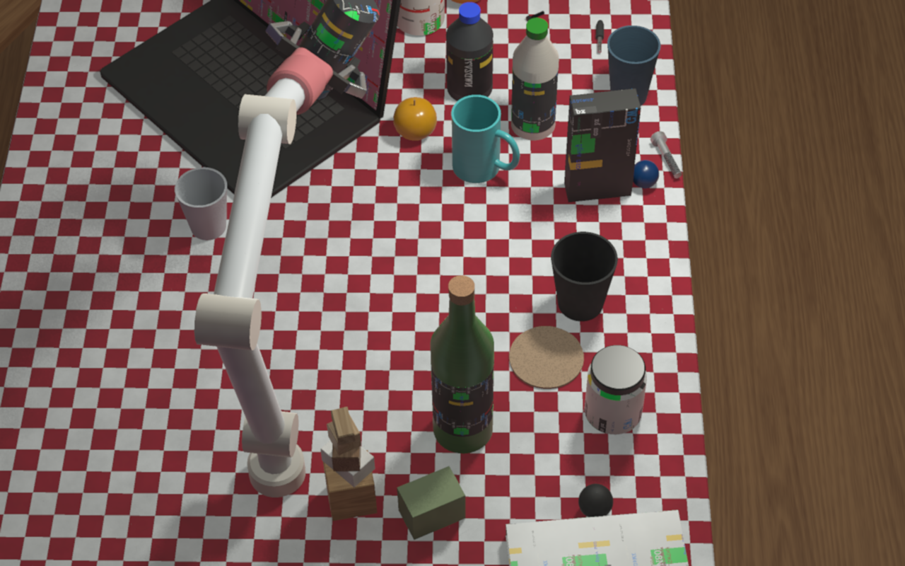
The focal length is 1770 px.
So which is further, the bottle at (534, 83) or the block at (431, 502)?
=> The bottle is further away.
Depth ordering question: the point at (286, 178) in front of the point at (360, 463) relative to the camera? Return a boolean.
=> False
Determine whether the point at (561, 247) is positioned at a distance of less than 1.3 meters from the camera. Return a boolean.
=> False
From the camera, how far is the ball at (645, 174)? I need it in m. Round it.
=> That's 2.4 meters.
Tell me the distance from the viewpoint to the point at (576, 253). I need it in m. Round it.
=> Estimated at 2.3 meters.
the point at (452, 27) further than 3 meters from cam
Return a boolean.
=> False
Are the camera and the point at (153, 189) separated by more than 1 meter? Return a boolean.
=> True
